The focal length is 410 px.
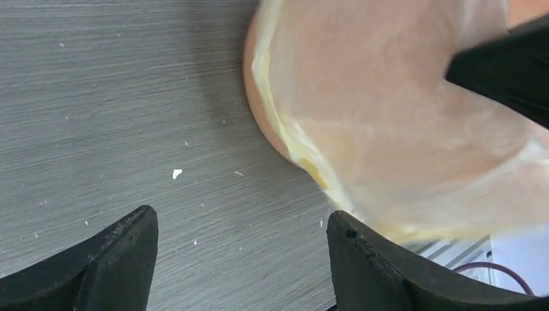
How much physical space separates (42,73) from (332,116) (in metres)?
0.20

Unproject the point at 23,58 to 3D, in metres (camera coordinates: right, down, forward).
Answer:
(-0.173, -0.067, 0.270)

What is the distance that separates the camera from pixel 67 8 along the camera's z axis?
0.29 meters

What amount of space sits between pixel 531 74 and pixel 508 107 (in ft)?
0.05

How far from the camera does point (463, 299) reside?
0.217ft

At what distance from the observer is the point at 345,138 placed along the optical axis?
0.843ft

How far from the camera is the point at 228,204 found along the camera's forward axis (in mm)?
375

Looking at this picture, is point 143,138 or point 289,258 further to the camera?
point 289,258

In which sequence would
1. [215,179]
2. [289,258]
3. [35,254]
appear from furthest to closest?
1. [289,258]
2. [215,179]
3. [35,254]

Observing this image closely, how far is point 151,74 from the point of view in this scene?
33.2 centimetres

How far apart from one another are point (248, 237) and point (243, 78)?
5.95 inches

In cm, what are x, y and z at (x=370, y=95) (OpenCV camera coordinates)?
(5.5, -3.4, 23.8)

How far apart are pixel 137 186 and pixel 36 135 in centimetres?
8.3

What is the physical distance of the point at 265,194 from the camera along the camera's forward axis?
0.41 metres

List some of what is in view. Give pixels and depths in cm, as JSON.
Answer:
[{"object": "bag", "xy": [395, 101], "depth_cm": 23.0}]

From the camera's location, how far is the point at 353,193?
26.5 centimetres

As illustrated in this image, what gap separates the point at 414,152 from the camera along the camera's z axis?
0.23 metres

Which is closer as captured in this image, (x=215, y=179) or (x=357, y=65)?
(x=357, y=65)
